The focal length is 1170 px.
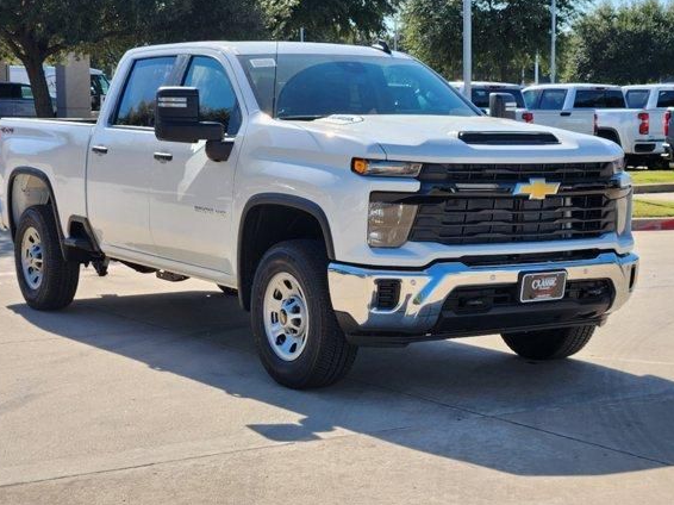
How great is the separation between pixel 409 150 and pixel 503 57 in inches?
1684

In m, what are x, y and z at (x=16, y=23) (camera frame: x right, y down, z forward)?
(-5.71, -4.08, 20.65)

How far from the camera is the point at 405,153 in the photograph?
20.1 ft

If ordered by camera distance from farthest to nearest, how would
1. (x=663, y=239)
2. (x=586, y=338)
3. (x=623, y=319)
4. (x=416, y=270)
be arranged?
(x=663, y=239) > (x=623, y=319) > (x=586, y=338) > (x=416, y=270)

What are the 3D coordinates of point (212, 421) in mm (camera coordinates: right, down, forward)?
(-658, 891, 6171)

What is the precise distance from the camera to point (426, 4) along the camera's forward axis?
48407 millimetres

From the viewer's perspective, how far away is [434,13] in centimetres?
4798

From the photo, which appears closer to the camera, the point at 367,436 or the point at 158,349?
the point at 367,436

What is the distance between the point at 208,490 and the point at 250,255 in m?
2.34

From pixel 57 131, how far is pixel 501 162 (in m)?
4.26

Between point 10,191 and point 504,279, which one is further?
point 10,191

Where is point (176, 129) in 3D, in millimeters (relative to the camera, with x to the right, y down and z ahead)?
(-974, -750, 7077)

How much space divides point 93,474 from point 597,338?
14.3ft

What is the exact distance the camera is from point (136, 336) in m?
8.52

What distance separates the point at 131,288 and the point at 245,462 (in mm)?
5561

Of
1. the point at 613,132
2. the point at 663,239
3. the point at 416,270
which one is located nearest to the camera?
the point at 416,270

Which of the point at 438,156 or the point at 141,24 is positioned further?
the point at 141,24

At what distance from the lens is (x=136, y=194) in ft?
26.7

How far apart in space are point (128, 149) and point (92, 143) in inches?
21.8

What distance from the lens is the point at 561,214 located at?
663 centimetres

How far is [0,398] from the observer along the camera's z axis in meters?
6.66

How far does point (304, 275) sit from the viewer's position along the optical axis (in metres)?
6.46

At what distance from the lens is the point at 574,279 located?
21.6 feet
